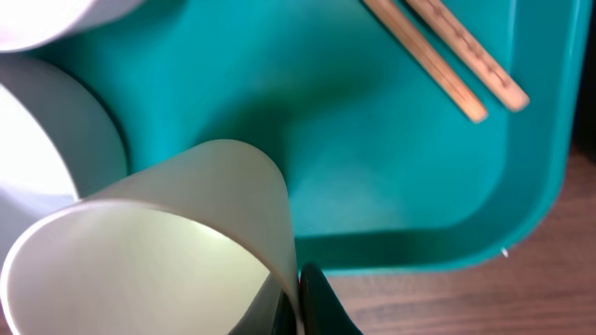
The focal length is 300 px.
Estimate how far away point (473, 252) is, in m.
0.137
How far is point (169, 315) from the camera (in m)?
0.118
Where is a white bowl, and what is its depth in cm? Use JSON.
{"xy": [62, 158], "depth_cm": 11.3}
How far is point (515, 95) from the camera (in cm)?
11.5
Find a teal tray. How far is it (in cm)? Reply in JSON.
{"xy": [423, 189], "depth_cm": 14.3}
